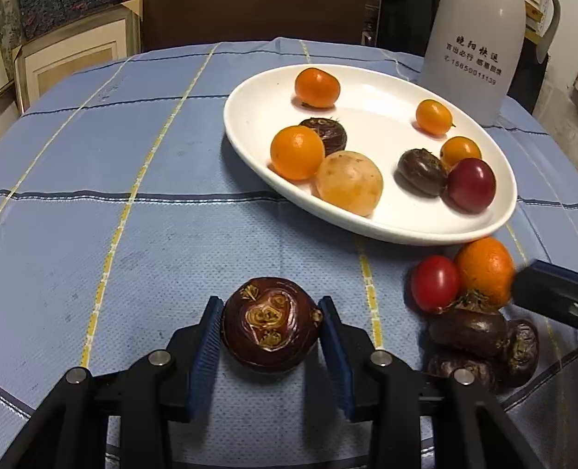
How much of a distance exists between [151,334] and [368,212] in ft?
0.455

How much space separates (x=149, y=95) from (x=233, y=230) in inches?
9.73

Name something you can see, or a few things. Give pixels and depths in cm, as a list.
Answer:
- dark brown chestnut (271,323): 10.4 cm

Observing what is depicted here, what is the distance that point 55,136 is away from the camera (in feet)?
0.777

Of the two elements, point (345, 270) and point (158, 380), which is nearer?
point (158, 380)

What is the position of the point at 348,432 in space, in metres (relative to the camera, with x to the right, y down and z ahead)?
(0.030, 0.092, 0.108)

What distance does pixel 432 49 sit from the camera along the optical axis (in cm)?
30.6

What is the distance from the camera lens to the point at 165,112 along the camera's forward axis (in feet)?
0.861

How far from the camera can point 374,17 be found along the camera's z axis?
0.821 m

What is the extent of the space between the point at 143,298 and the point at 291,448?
0.362ft

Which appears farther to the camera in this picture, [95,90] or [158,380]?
[95,90]

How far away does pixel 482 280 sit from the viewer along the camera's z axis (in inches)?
5.00

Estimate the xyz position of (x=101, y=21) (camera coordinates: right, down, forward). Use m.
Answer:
(-0.668, -0.789, 0.651)

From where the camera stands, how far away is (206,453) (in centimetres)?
9.7

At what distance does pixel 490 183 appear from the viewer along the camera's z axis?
16.7 cm

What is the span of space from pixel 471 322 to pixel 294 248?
107mm

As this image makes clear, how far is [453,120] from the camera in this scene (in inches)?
10.18

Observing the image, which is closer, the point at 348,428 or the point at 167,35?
the point at 348,428
